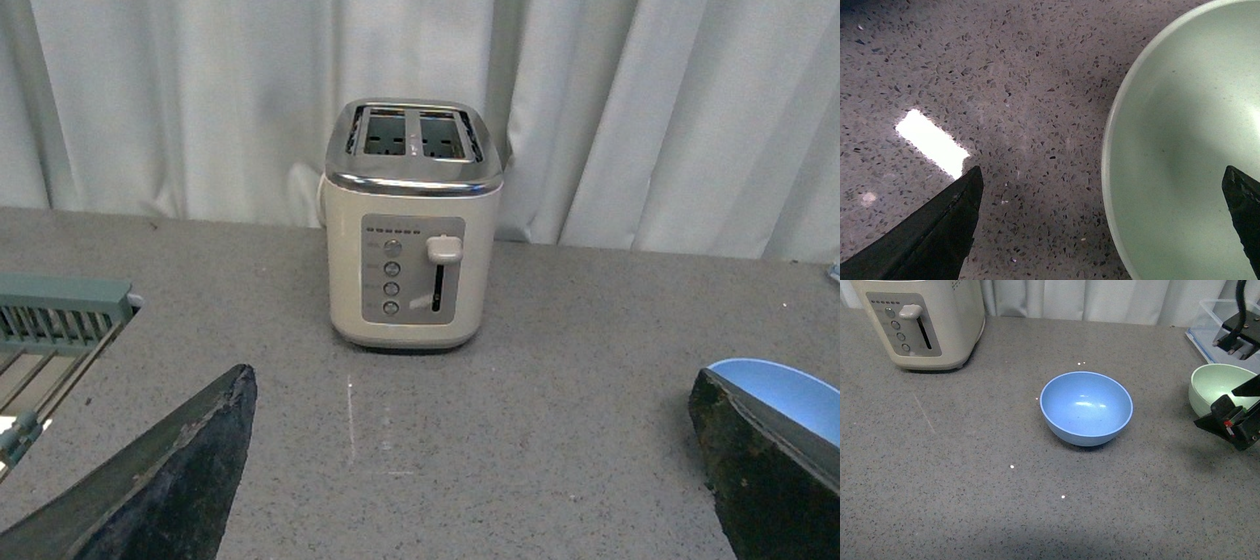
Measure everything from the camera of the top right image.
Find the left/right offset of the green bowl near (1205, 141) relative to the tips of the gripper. 6.1 cm right, roughly.
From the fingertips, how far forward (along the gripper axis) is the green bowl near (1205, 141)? Roughly 4.8 cm ahead of the tips.
